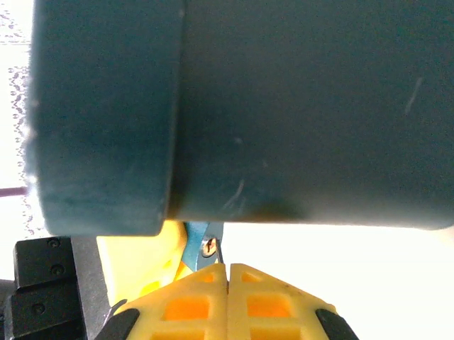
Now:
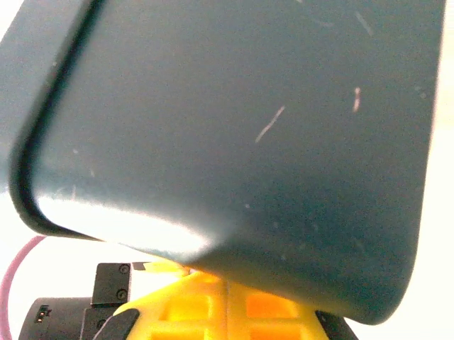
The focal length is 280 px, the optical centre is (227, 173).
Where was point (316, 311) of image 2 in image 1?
on the gripper
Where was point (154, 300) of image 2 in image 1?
on the gripper
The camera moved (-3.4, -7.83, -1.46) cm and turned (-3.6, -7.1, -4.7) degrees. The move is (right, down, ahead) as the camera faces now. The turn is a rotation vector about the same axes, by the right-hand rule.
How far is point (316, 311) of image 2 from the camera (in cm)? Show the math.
Same point in image 1: it moves with the camera, so can't triangulate
Depth by eye: about 6.3 cm
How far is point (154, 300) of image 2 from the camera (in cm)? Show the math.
Same point in image 1: it moves with the camera, so can't triangulate
Depth by eye: about 6.8 cm
